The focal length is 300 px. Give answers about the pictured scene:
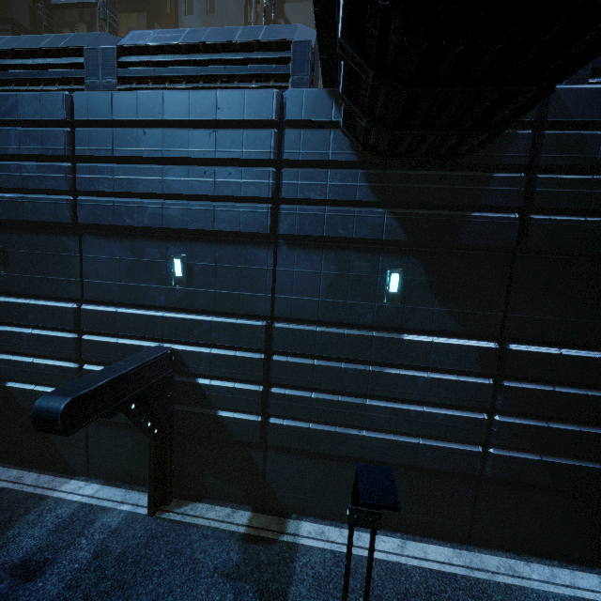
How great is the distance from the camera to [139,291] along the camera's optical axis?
8.97 metres

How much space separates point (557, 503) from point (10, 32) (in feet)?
115

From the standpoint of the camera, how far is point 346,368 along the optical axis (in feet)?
26.7

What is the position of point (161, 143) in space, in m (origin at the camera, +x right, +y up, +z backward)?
(-3.76, 4.24, -8.11)

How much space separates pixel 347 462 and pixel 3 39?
54.5ft

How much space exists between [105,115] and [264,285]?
6355mm

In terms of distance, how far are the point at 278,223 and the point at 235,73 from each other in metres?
4.20

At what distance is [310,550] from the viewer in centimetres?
806

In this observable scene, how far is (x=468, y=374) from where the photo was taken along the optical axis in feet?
26.0

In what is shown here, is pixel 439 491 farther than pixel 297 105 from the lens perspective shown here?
Yes

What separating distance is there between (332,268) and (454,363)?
157 inches

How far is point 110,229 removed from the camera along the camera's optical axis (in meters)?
8.86

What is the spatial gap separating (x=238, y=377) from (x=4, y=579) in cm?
676

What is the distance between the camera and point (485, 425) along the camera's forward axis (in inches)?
307

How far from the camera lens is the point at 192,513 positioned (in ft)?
29.5

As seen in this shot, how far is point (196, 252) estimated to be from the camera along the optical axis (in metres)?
8.56

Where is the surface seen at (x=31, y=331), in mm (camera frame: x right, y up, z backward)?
(-8484, -962, -9477)

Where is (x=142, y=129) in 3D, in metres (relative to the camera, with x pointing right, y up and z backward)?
(-4.30, 4.66, -8.17)

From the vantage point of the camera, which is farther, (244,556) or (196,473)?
(196,473)

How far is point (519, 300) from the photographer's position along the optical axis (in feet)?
24.7

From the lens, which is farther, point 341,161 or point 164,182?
point 164,182
